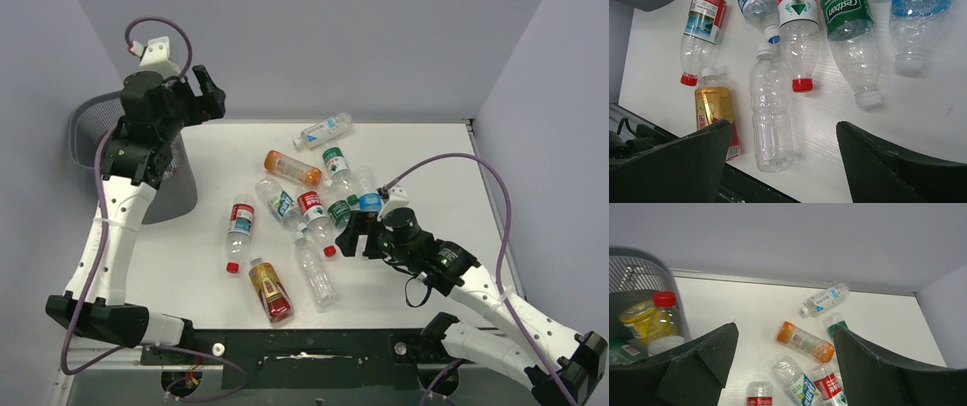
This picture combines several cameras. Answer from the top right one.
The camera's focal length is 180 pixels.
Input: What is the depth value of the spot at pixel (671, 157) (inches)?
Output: Approximately 2.9 inches
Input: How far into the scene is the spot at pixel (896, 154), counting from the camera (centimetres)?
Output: Approximately 7.7 centimetres
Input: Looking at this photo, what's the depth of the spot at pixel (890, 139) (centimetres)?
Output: Approximately 26.4 centimetres
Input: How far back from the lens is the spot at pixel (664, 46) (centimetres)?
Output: Approximately 48.8 centimetres
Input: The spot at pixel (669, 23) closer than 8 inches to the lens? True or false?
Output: False
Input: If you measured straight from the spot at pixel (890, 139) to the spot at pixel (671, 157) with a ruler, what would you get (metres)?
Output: Approximately 0.277 metres
